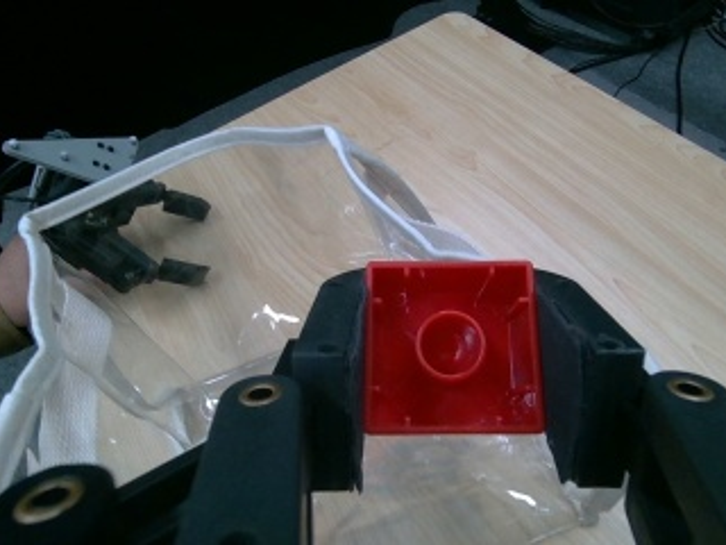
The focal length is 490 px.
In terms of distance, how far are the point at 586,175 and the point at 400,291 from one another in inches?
16.45

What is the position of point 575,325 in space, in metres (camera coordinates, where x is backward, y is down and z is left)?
(-0.078, 0.009, -0.035)

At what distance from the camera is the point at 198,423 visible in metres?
0.381

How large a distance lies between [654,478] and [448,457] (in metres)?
0.286

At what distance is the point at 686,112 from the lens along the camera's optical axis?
1.317 metres

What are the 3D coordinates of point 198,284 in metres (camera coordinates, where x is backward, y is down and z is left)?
(-0.459, 0.011, 0.147)

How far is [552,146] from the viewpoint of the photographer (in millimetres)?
482

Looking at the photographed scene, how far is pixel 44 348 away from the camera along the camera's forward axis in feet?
0.651

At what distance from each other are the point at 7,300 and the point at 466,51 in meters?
0.538

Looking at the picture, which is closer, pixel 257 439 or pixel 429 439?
pixel 257 439

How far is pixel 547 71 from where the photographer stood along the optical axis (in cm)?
54.8

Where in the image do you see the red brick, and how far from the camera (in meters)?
(452,346), 0.096 meters

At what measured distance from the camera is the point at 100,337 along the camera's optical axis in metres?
0.276

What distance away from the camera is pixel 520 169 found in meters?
0.472

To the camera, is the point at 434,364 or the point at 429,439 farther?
the point at 429,439

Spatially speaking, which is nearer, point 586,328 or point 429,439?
point 586,328

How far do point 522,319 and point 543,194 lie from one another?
39.1 centimetres

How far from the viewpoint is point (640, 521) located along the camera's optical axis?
0.223 feet
